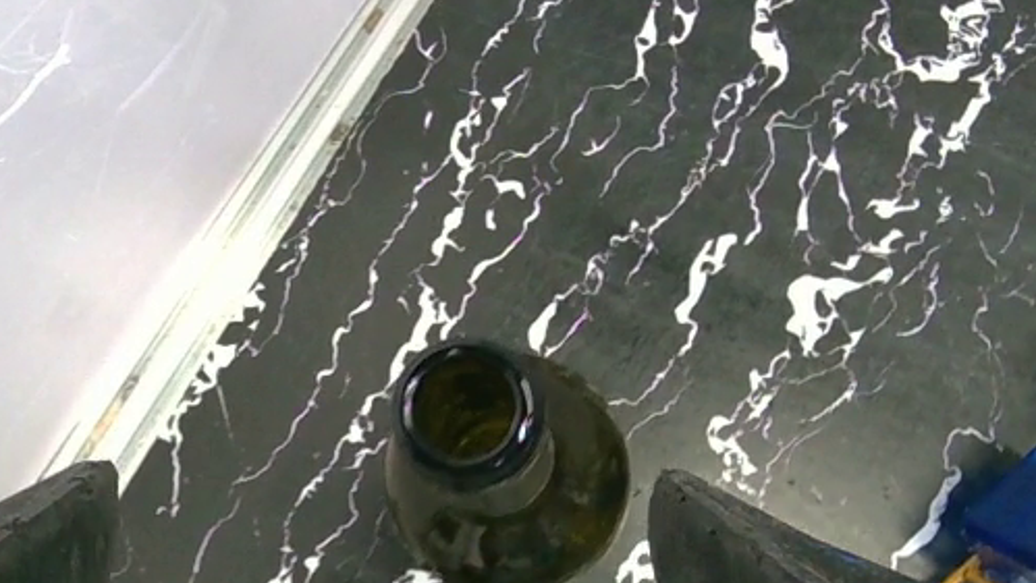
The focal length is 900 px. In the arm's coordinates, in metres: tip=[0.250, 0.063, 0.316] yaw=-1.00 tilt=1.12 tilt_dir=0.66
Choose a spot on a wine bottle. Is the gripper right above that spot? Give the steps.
Wine bottle: at (505, 476)
Where the gripper would land: (449, 534)
Error right in the image ≈ 0.020 m
Error up in the image ≈ 0.005 m
Image right, in the arm's axes = (cos(yaw), sin(yaw)) = (cos(-1.00), sin(-1.00)) = (0.540, -0.841)
Image up, in the arm's axes = (-sin(yaw), cos(yaw)) = (0.841, 0.540)
Move = error right × image right + error up × image up = 0.020 × (0.540, -0.841) + 0.005 × (0.841, 0.540) = (0.015, -0.014) m
Goal = tip + move = (0.250, 0.063) + (0.015, -0.014) = (0.265, 0.049) m
Length of the move = √(0.015² + (-0.014)²) = 0.021 m
Lined up (within 0.02 m)? 0.021 ≥ 0.02, so no
